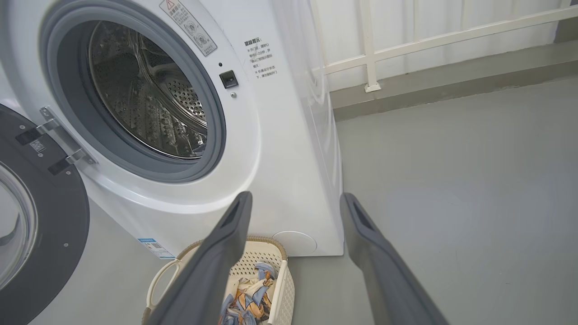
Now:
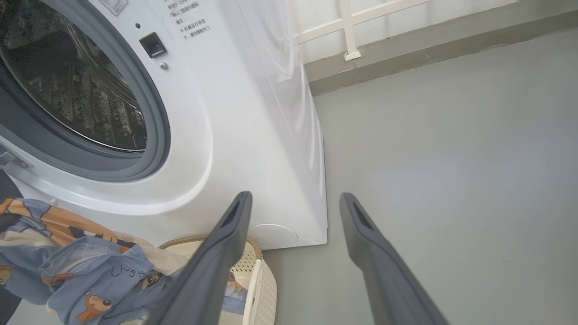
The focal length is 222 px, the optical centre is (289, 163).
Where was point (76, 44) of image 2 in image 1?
[139, 64]
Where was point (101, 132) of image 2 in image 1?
[151, 140]
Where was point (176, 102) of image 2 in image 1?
[236, 121]
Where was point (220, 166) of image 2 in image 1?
[262, 176]
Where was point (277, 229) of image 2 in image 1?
[299, 237]
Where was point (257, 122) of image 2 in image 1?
[299, 142]
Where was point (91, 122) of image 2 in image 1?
[143, 130]
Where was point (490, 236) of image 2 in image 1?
[496, 261]
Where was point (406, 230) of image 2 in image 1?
[417, 250]
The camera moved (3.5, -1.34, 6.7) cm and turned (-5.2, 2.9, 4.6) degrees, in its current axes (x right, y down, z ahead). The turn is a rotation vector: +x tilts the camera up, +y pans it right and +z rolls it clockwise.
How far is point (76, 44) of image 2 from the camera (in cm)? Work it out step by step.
In image 1: (139, 64)
Lens distortion: too large to triangulate
Estimated depth ≈ 53.1 cm
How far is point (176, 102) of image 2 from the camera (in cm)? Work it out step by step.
In image 1: (236, 121)
Lens distortion: small
With the camera's turn undone = (236, 121) rotated by (5.2, -2.9, -4.6) degrees = (219, 104)
Parallax in x = 219 - 176 = 43 px
Pixels from centre = 219 - 289 = -70 px
Depth = (focal length * move right - pixels from centre * move ahead) / parallax = (222 * 3.5 - (-70) * 6.7) / 43 = (777 - (-469)) / 43 = 1246 / 43 = 29.0 cm
